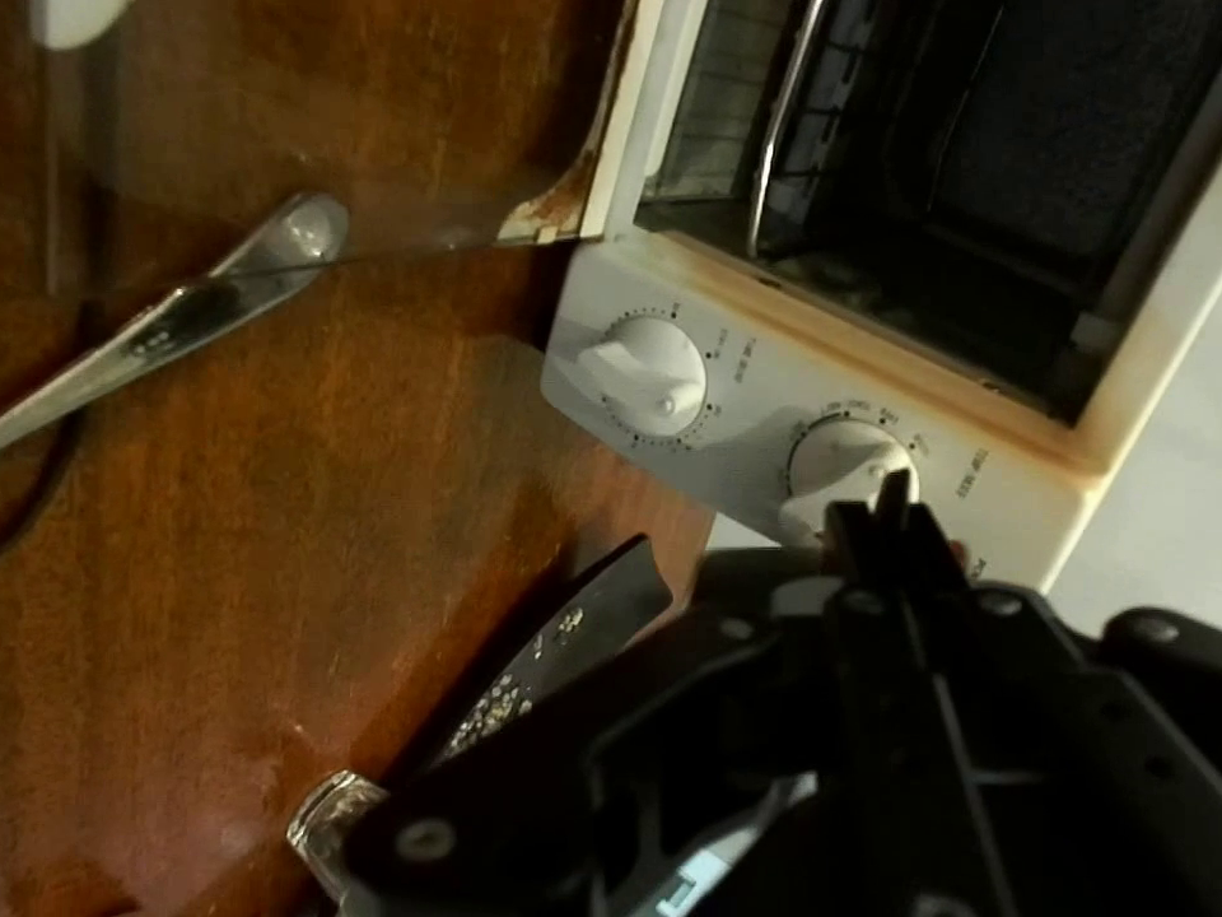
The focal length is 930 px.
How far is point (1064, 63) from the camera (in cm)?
44.0
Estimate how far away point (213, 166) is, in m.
0.21
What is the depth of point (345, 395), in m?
0.28
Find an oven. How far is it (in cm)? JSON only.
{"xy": [931, 192], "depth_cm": 48.8}
